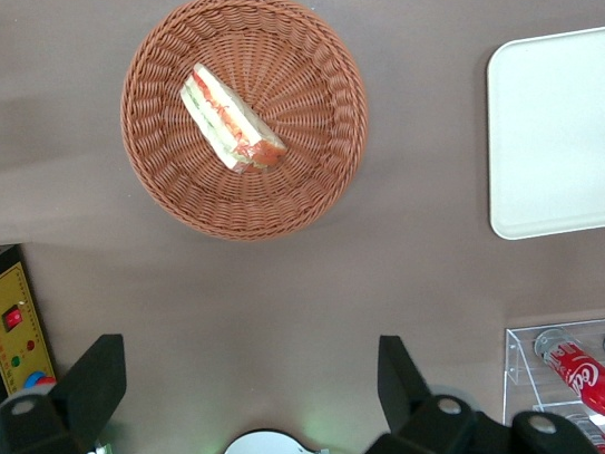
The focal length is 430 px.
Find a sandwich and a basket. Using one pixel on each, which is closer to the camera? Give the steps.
Sandwich: pixel (228, 119), depth ≈ 46.2 cm
Basket: pixel (167, 186), depth ≈ 54.8 cm
Comparison: 46.2 < 54.8
Answer: sandwich
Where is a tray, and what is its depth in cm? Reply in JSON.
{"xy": [567, 131], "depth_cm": 56.8}
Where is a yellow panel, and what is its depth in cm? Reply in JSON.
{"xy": [7, 320], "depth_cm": 56.1}
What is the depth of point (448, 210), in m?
0.599
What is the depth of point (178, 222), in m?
0.601
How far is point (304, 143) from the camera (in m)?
0.557
